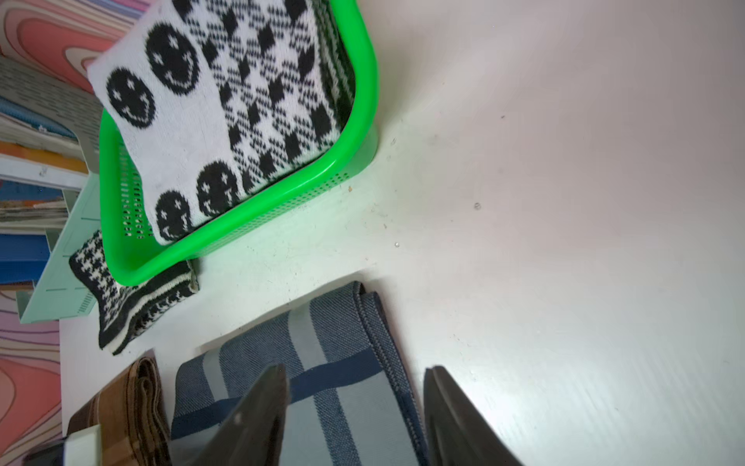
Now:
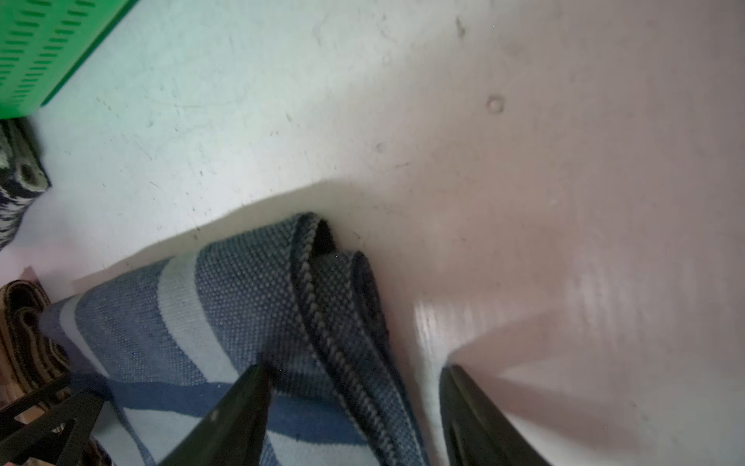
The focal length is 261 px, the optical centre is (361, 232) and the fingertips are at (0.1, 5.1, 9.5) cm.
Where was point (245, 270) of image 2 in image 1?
[334, 300]
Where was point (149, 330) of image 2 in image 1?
[278, 344]
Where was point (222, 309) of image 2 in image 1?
[324, 318]
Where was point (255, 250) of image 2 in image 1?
[338, 293]
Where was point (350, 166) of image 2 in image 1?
[377, 258]
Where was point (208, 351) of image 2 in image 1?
[310, 348]
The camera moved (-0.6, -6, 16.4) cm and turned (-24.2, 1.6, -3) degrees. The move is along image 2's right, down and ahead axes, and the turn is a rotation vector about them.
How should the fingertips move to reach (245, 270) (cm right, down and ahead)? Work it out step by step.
In image 1: (334, 300)
Lens distortion: small, but non-square pixels can throw off triangulation
Depth ~ 9.1 cm
Right of the camera = (x - centre x) * depth / focal length = (245 - 361) * 9.1 / 261 = -4.0 cm
Down from the camera = (y - centre y) * depth / focal length = (270 - 232) * 9.1 / 261 = 1.3 cm
From the fingertips = (right, down, depth) - fingertips = (-4.0, 1.3, 9.1) - (0.1, 5.1, 9.5) = (-4.1, -3.8, -0.4) cm
If I closed now, would that point be between the fingertips? no
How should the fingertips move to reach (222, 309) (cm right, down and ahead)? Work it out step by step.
In image 1: (324, 318)
Lens distortion: small, but non-square pixels can throw off triangulation
Depth ~ 9.8 cm
Right of the camera ~ -5.2 cm
Down from the camera ~ 2.7 cm
From the fingertips = (right, down, depth) - fingertips = (-5.2, 2.7, 9.8) - (0.1, 5.1, 9.5) = (-5.3, -2.4, 0.3) cm
If I closed now, would that point be between the fingertips? no
